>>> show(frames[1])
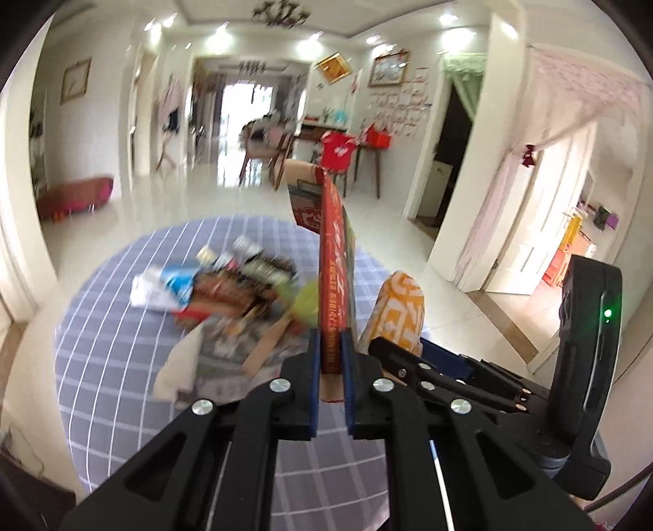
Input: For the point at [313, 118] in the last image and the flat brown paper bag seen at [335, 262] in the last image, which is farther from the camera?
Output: The point at [313, 118] in the last image lies farther out.
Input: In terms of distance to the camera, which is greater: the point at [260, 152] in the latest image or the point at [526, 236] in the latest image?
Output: The point at [260, 152] in the latest image is further.
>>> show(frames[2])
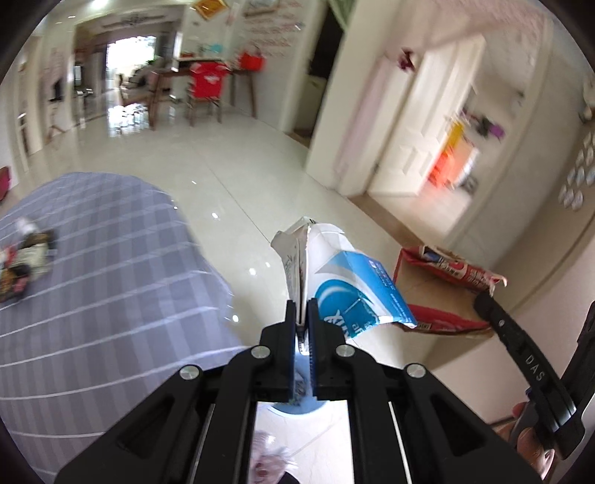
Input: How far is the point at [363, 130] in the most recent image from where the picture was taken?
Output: About 4.4 ft.
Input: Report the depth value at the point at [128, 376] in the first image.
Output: Its depth is about 0.6 ft.
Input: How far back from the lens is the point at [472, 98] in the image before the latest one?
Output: Depth: 5.4 ft.
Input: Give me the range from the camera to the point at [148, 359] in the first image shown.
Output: Around 0.7 ft.
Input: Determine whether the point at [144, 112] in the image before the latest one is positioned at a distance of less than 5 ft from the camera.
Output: nope
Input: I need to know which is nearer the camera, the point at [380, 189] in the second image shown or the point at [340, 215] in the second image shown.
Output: I'd say the point at [340, 215] in the second image shown.
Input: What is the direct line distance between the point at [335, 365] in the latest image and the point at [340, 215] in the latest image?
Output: Looks like 5.0 ft.
